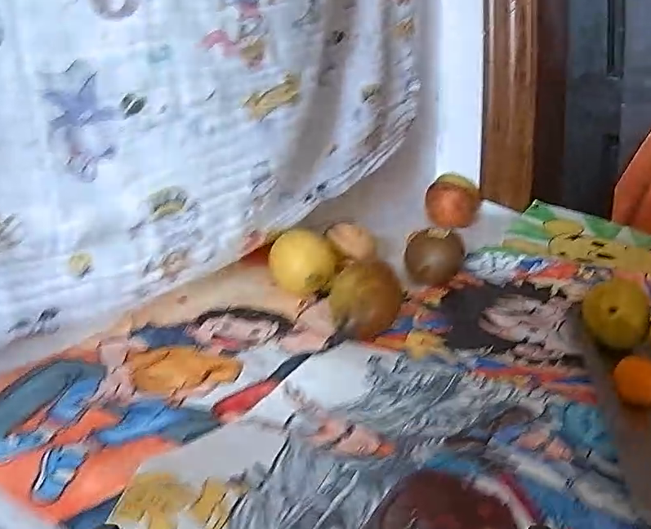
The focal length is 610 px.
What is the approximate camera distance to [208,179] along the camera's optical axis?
1.426 ft

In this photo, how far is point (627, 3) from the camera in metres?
0.850

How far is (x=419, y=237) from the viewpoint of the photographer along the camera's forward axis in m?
0.545

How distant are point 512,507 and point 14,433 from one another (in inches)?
10.14

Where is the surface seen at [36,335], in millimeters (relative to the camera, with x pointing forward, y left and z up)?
(346, 180, -39)

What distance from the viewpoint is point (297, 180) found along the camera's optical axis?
55.3cm

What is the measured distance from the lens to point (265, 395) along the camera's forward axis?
0.350 meters

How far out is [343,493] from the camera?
0.252 metres

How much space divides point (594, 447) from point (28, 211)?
13.37 inches

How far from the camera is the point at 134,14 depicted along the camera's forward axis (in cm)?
35.4

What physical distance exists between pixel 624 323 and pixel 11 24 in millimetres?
434

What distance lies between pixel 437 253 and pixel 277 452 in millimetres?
293

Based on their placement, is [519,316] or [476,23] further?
[476,23]

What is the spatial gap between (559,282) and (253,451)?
379mm

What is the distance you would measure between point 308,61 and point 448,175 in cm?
34.4

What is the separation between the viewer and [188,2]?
15.25 inches

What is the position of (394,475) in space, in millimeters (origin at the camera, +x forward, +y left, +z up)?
(266, -32, -97)

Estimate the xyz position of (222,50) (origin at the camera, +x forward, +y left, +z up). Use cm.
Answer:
(42.4, 7.4, 16.1)

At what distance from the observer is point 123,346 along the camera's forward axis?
15.97 inches

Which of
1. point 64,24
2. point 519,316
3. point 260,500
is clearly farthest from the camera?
point 519,316

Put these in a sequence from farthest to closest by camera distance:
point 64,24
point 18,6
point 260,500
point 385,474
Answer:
point 64,24 > point 18,6 > point 385,474 > point 260,500
